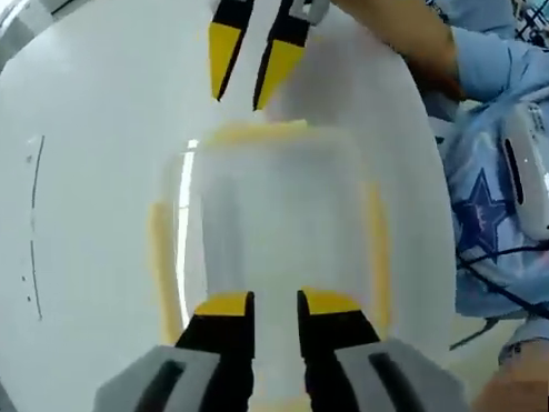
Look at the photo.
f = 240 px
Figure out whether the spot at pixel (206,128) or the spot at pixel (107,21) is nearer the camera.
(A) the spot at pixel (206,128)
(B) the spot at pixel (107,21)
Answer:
A
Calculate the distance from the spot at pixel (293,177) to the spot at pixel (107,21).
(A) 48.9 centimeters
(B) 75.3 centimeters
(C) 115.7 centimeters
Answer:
A
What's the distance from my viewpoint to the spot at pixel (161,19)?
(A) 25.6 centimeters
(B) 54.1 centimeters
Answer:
A
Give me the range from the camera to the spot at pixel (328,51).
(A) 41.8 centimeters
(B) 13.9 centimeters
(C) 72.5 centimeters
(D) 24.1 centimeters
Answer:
D
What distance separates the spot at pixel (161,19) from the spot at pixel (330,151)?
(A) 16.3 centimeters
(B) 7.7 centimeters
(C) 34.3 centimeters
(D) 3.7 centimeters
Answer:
C
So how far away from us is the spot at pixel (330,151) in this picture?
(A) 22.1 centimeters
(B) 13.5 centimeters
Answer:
A
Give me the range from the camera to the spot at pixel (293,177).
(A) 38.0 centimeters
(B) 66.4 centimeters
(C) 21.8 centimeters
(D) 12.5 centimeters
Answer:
C
